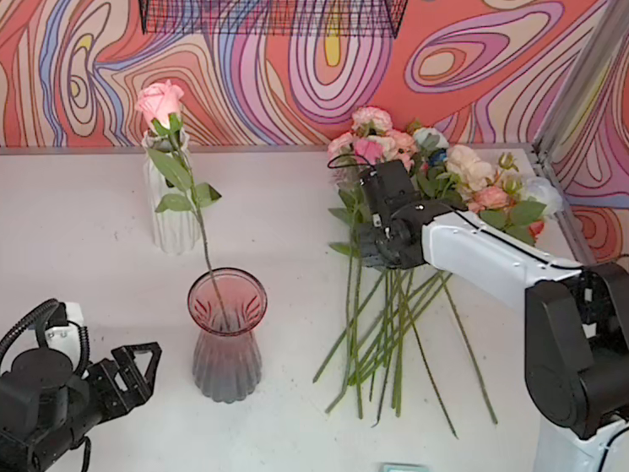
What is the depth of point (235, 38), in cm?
110.6
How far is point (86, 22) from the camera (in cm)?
106.6
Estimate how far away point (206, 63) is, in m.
1.14
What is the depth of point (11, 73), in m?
1.14
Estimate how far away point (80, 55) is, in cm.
112.0
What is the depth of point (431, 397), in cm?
90.8
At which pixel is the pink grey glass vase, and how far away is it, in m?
(226, 306), 0.820 m
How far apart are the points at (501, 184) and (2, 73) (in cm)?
92.3
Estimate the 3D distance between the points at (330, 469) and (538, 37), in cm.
82.6
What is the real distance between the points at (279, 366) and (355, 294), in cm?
17.6
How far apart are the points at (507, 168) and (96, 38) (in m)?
0.79
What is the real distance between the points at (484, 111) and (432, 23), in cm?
25.6
